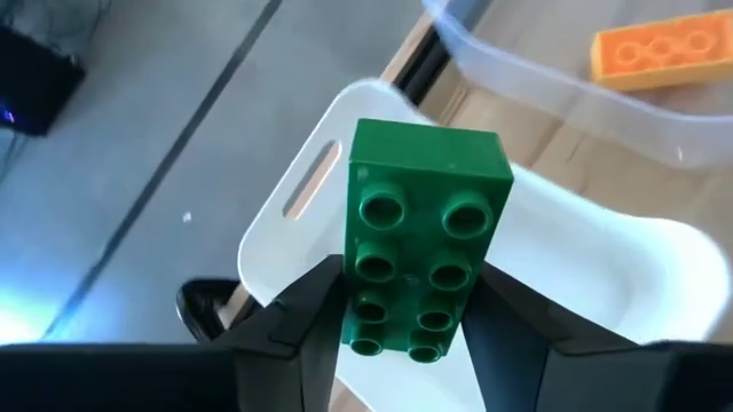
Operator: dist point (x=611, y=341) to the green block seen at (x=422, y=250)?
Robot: 4 cm
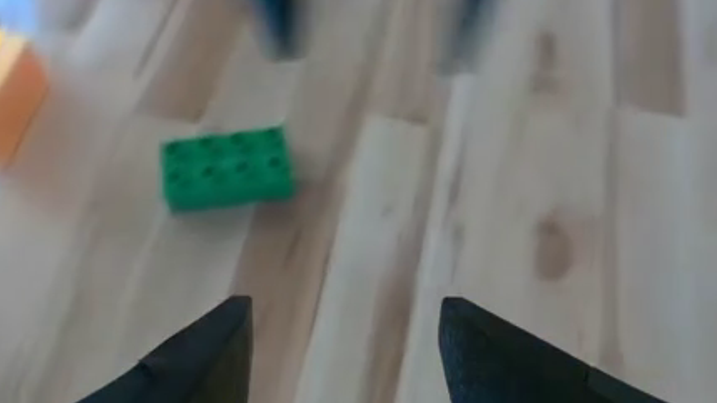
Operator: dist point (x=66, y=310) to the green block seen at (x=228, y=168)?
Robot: 10 cm
